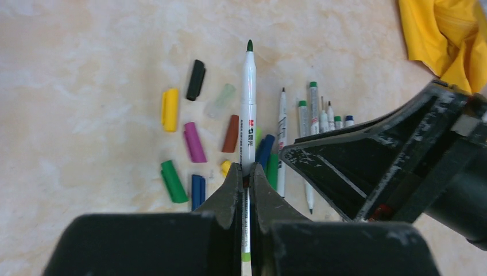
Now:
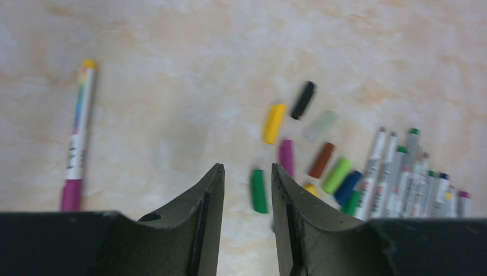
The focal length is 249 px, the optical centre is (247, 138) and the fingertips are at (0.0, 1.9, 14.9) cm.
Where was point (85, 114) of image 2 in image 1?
out of view
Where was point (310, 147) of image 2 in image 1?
[216, 124]
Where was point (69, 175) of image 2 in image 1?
out of view
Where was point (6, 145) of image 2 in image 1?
out of view
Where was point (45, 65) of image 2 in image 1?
out of view
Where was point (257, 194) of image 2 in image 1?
[170, 184]
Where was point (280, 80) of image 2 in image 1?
[166, 65]
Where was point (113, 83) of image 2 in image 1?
out of view
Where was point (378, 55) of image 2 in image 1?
[261, 21]
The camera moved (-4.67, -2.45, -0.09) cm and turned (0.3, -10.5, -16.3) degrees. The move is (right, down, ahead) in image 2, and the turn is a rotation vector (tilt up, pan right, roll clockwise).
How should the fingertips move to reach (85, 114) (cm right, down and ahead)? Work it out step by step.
In image 1: out of view, so can't triangulate
Depth ~ 20.4 cm
Right of the camera ~ -13.5 cm
Down from the camera ~ -1.9 cm
Offset = (right, down, depth) - fingertips = (-13.5, -1.9, 20.4) - (0.0, 1.9, 14.9) = (-13.5, -3.8, 5.5) cm
Between the fingers? no
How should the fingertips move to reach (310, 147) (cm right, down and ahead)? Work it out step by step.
In image 1: (216, 124)
Lens distortion: small
With the camera's turn undone = (216, 124) rotated by (-0.3, 10.5, 16.3) degrees = (266, 124)
Disparity in x = 266 - 310 = -44 px
Pixels from centre = 266 - 247 = 19 px
Depth = (focal length * move right - pixels from centre * move ahead) / disparity = (249 * (-4.67) - 19 * (-0.09)) / (-44) = (-1162.83 - (-1.71)) / (-44) = -1161.12 / (-44) = 26.4 cm
Right of the camera = (x - centre x) * depth / focal length = (310 - 247) * 26.4 / 249 = 6.7 cm
Down from the camera = (y - centre y) * depth / focal length = (147 - 138) * 26.4 / 249 = 1.0 cm
Offset = (right, down, depth) - fingertips = (6.7, 1.0, 26.4) - (0.0, 1.9, 14.9) = (6.7, -0.9, 11.5) cm
Between the fingers? no
